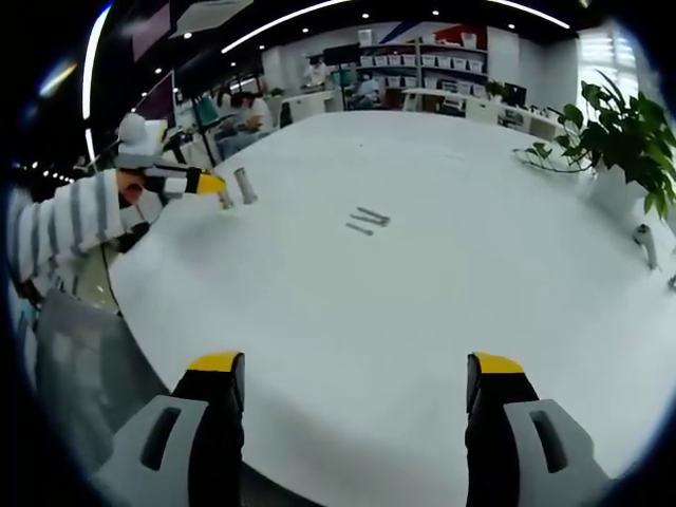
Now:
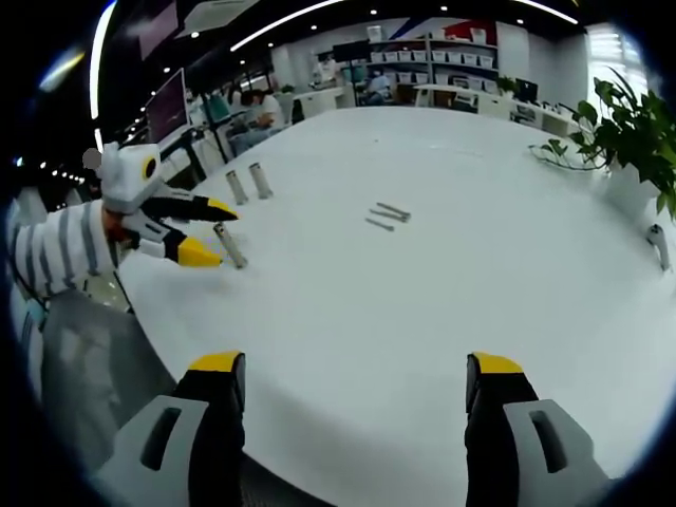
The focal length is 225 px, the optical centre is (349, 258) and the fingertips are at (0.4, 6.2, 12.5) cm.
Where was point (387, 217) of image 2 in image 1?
[367, 221]
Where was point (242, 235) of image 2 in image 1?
[228, 240]
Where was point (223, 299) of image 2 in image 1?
[210, 302]
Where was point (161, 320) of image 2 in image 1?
[151, 322]
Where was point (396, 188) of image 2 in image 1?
[379, 193]
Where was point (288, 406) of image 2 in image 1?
[283, 409]
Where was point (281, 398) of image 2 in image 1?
[275, 402]
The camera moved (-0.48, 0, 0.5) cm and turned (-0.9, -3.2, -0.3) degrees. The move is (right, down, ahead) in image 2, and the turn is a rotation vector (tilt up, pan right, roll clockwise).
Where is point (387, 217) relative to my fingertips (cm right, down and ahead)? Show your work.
Match in image 1: (367, 221)
Lens distortion: small
Corrected for the turn = (367, 221) rotated by (0.9, 3.2, 0.3) degrees = (380, 217)
Disparity in x = 380 - 387 = -7 px, too small to triangulate
Depth by eye ≈ 27.2 cm
Right of the camera ≈ 4.7 cm
Down from the camera ≈ -5.1 cm
From the fingertips = (right, down, depth) - fingertips = (4.7, -5.1, 27.2) - (0.4, 6.2, 12.5) = (4.3, -11.3, 14.7) cm
Would the fingertips close on that exact spot? no
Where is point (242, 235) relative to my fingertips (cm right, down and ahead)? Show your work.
Match in image 1: (228, 240)
Lens distortion: too large to triangulate
Depth by eye ≈ 29.8 cm
Right of the camera ≈ -15.4 cm
Down from the camera ≈ -3.4 cm
From the fingertips = (right, down, depth) - fingertips = (-15.4, -3.4, 29.8) - (0.4, 6.2, 12.5) = (-15.8, -9.6, 17.3) cm
Would the fingertips close on that exact spot? no
